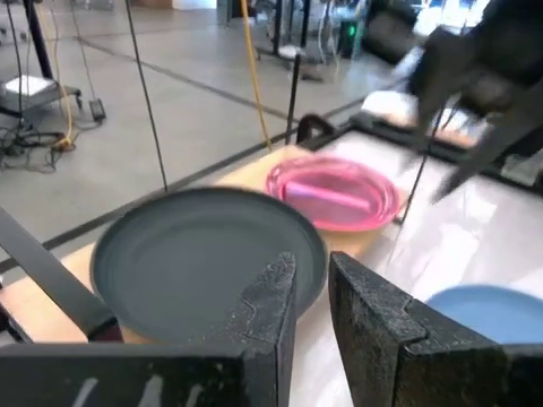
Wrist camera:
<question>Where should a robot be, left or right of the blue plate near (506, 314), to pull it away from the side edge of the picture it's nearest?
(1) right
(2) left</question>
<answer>2</answer>
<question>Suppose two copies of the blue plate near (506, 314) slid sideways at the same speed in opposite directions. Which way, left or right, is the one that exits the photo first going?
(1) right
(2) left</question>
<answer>1</answer>
